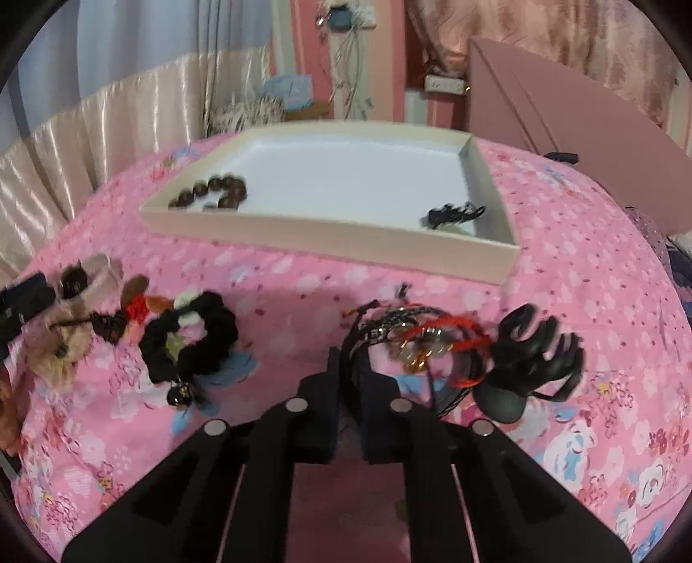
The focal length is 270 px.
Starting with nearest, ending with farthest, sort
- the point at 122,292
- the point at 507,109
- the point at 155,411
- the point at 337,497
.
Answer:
the point at 337,497 < the point at 155,411 < the point at 122,292 < the point at 507,109

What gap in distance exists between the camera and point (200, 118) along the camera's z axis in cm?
53.9

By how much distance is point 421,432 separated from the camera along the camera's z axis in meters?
0.06

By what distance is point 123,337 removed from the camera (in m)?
0.13

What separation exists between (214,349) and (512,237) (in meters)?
0.18

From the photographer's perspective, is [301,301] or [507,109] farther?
[507,109]

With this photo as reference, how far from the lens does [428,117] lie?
0.87 metres

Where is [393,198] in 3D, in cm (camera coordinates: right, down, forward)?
(4.1, -7.4, 22.2)

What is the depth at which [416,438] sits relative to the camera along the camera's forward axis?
0.201ft

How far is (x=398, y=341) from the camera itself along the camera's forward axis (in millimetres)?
125

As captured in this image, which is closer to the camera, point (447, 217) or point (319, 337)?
point (319, 337)

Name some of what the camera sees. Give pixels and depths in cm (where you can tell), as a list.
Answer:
- wooden bead bracelet (216, 190)
- black scrunchie (190, 341)
- pink headboard (562, 108)
- white tray (329, 247): 17.0 cm

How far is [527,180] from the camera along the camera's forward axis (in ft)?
0.78

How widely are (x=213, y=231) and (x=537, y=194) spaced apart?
31.3 cm

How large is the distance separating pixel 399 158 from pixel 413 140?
53 mm

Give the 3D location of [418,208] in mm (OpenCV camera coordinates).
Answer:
(59, -62, 209)

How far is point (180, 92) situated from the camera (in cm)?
44.3
